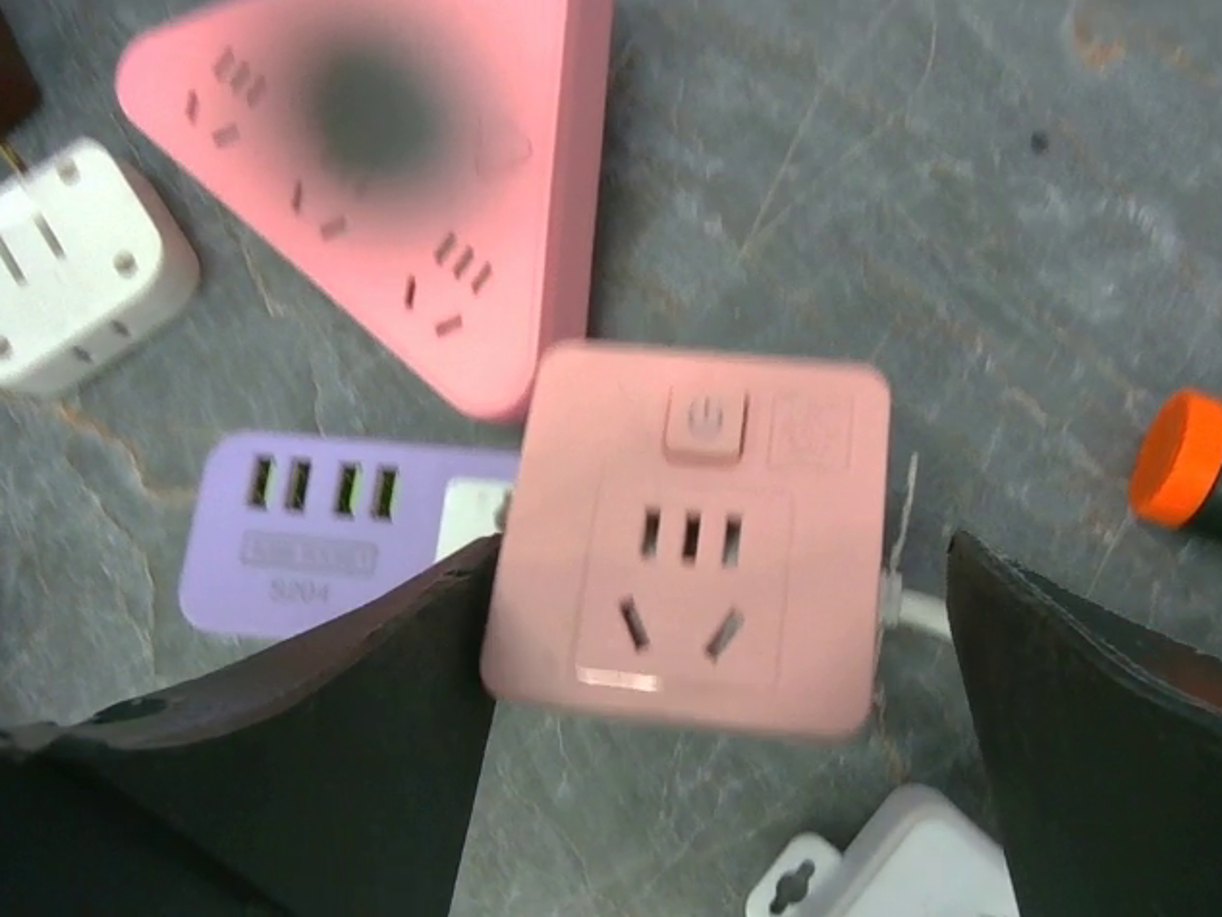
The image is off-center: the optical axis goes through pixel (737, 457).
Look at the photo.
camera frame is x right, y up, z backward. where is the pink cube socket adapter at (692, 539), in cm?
(-0.7, -1.3, -12.9)
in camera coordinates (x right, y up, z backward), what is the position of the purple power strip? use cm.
(-9.9, -1.2, -19.6)
